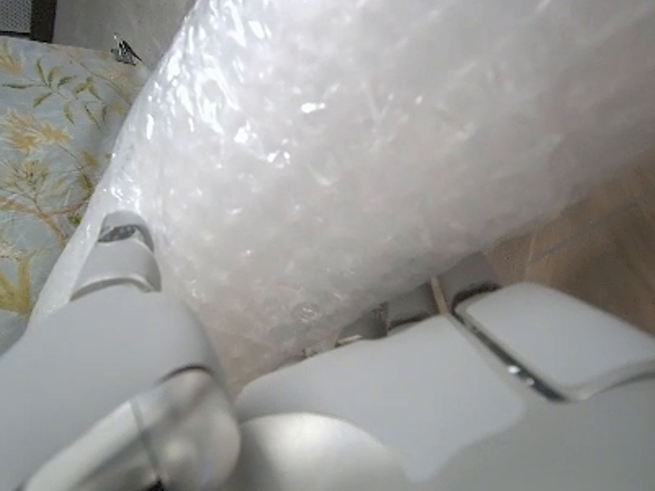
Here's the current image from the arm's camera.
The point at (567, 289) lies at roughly 37.8 centimetres from the camera.
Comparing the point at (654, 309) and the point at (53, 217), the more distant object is the point at (53, 217).
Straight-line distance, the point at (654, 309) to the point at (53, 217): 65.7 centimetres.
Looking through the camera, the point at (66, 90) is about 65.8 centimetres away.
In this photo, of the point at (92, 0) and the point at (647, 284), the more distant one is the point at (92, 0).
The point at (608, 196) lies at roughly 53.6 centimetres from the camera.
